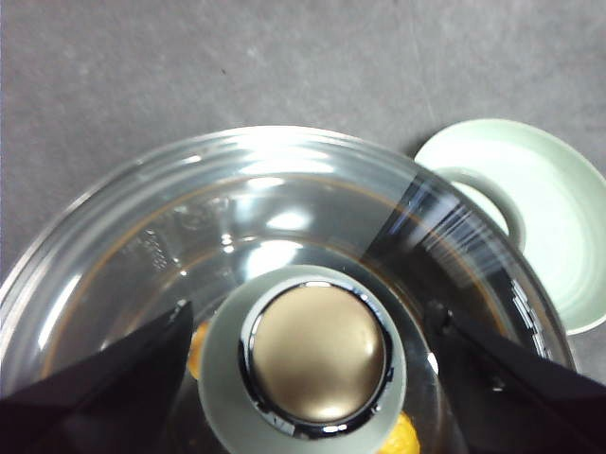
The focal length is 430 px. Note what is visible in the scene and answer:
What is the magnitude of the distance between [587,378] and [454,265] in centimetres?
14.4

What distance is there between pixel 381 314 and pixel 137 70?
0.36 meters

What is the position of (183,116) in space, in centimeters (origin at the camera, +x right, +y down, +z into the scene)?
(-11.3, -9.9, 38.3)

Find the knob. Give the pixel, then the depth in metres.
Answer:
(320, 354), 0.123 metres

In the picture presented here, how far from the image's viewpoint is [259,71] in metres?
0.42

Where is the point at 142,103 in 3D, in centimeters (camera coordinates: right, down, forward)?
(-14.9, -11.0, 38.3)

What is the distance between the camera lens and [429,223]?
22.9cm

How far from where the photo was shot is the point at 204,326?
7.16 inches

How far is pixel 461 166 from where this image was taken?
40.2cm

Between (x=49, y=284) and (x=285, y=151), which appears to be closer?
(x=49, y=284)

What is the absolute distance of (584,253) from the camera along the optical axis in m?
0.38

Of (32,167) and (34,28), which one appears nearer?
(32,167)

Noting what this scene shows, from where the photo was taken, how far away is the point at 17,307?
0.562 feet

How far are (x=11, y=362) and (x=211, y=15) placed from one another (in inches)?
15.21

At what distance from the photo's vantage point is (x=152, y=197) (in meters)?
0.20

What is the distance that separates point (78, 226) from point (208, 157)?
6.7cm

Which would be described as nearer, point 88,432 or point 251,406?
point 88,432

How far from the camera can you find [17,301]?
0.17 meters
